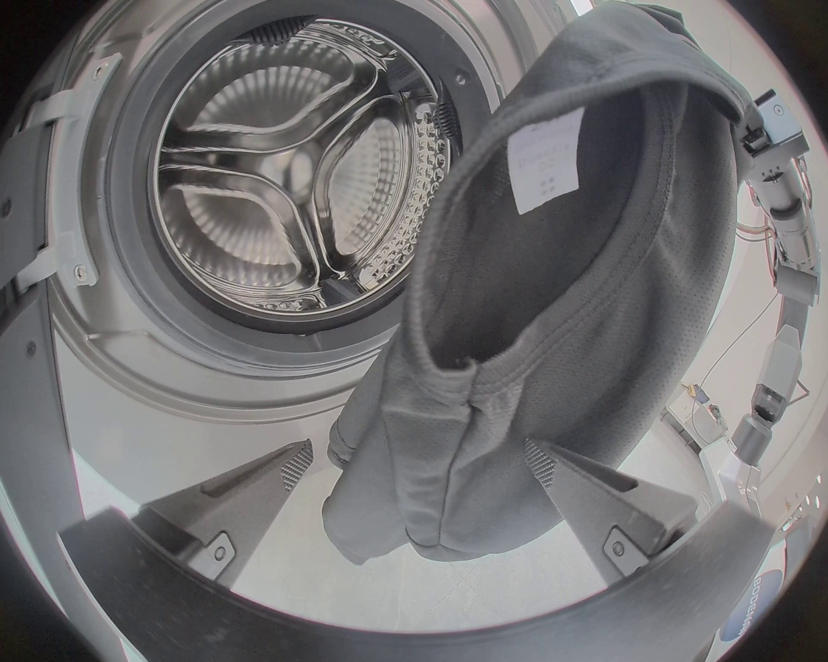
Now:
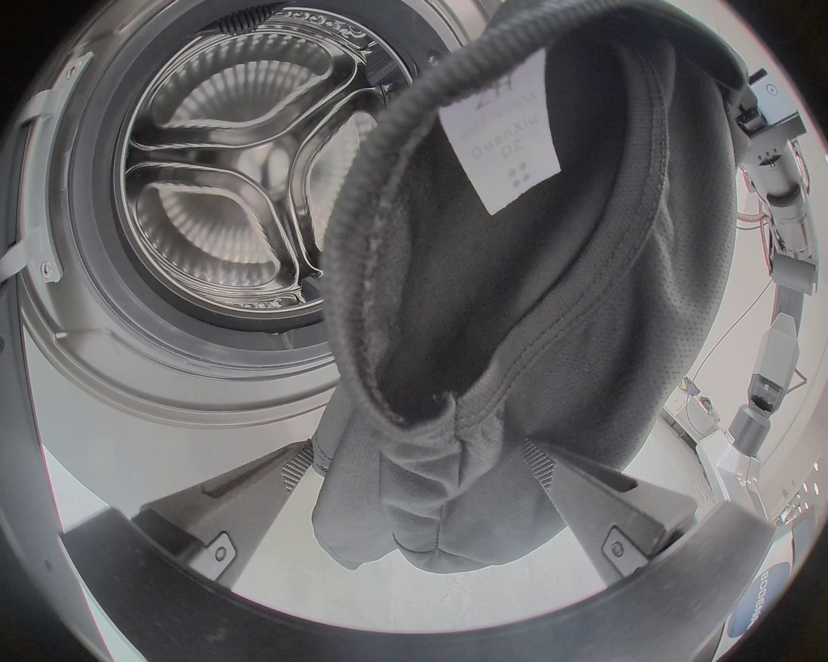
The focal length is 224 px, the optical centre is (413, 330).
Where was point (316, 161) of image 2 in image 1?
[338, 166]
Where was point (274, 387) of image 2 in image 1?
[296, 386]
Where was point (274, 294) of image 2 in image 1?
[294, 294]
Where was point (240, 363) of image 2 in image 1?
[267, 364]
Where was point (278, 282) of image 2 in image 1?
[299, 282]
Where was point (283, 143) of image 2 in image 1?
[306, 149]
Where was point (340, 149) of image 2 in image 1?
[359, 154]
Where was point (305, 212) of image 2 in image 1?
[327, 215]
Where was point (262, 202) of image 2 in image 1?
[286, 205]
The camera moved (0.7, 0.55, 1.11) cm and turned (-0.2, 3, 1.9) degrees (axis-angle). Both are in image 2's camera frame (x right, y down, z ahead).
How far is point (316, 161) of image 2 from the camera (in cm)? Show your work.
Same point in image 1: (338, 166)
Lens distortion: too large to triangulate
Estimated depth ≈ 32.2 cm
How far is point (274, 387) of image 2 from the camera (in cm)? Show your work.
Same point in image 1: (296, 386)
Lens distortion: too large to triangulate
Estimated depth ≈ 19.6 cm
